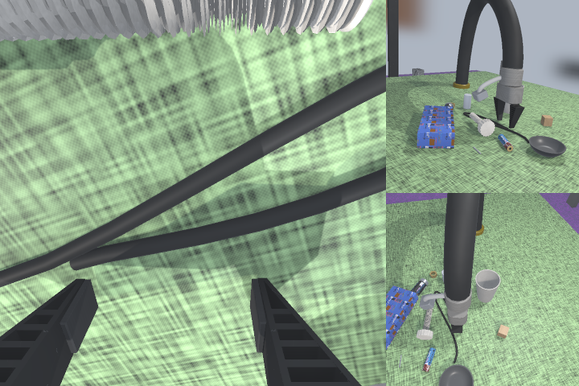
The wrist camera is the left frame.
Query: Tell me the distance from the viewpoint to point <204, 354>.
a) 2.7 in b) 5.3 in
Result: b
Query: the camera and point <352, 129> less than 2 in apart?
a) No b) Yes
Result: a
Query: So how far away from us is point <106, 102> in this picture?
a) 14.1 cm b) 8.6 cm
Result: b
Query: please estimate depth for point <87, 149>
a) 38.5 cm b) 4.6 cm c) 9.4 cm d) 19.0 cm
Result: c
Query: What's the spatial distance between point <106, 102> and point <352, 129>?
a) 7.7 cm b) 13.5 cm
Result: a
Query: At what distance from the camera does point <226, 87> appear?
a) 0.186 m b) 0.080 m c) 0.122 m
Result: b
